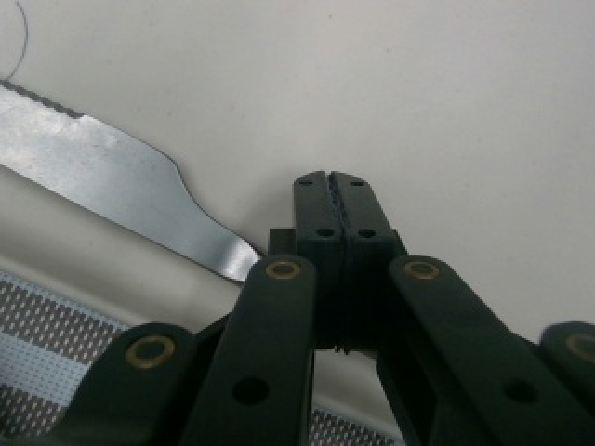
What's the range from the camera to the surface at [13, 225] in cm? approx. 9.5 cm
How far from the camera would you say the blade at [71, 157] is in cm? approx. 9.9 cm
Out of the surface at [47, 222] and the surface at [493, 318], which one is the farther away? the surface at [47, 222]
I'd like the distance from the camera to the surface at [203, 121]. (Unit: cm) approx. 10.5 cm
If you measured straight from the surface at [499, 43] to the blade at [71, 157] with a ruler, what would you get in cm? approx. 12.5 cm
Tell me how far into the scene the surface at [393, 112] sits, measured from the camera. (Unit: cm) approx. 11.4 cm
